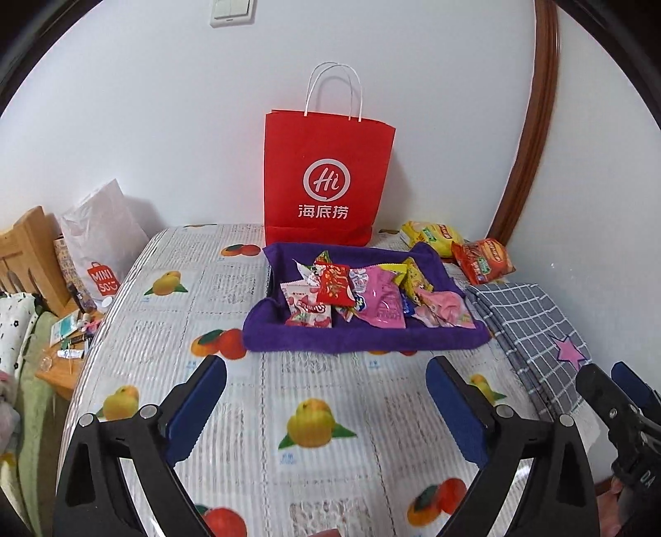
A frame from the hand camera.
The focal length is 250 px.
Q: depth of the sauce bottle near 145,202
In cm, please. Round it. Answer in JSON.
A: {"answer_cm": null}
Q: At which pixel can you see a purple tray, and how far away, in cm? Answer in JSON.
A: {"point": [363, 337], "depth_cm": 33}
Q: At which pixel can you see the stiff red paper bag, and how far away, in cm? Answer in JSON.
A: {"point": [328, 182], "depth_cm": 43}
